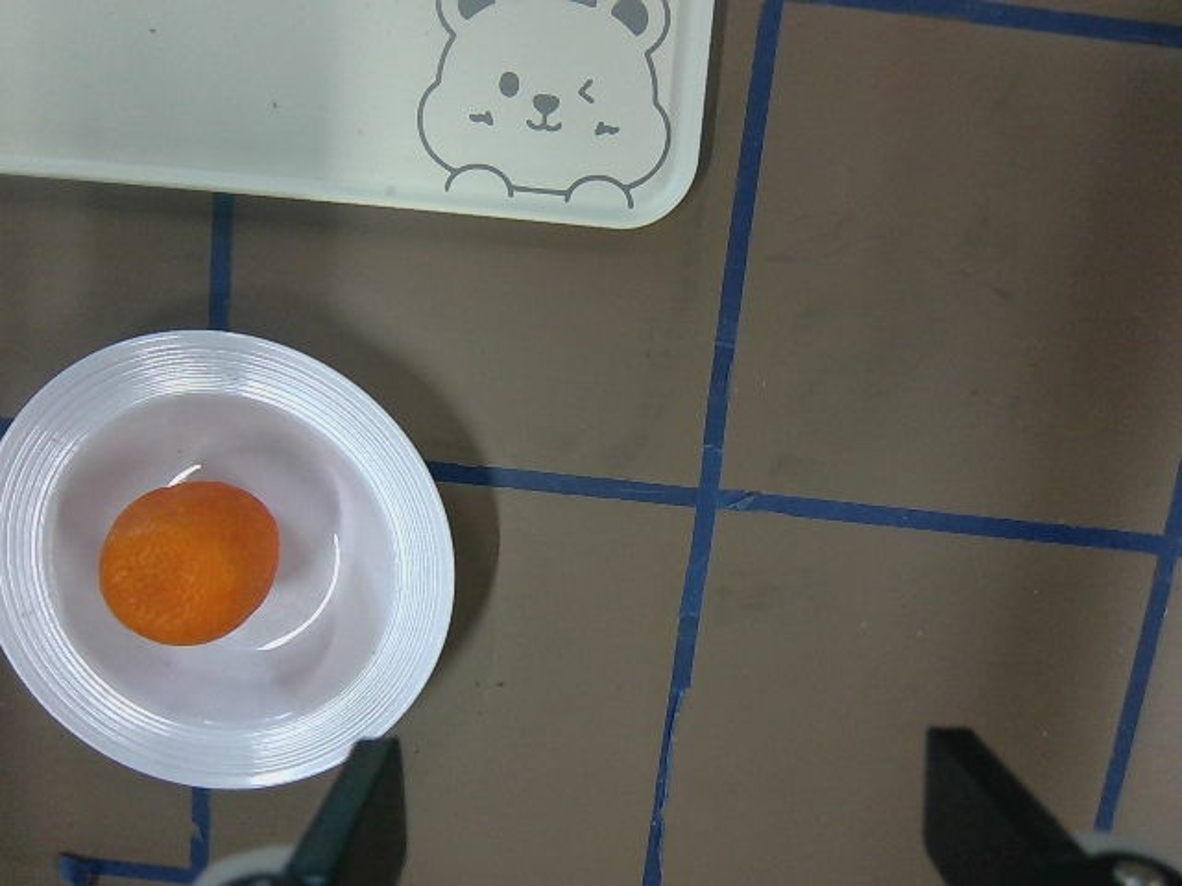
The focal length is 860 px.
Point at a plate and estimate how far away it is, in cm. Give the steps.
Pixel: (261, 706)
Edges: (227, 333), (227, 787)
Size in pixels = 787 - 333 = 454 px
Actual size ≈ 22.4 cm
Depth = focal length * actual size / size in pixels = 860 * 22.4 / 454 = 42.4 cm
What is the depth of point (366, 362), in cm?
41.7
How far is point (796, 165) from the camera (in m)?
0.400
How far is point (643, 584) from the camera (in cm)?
43.7
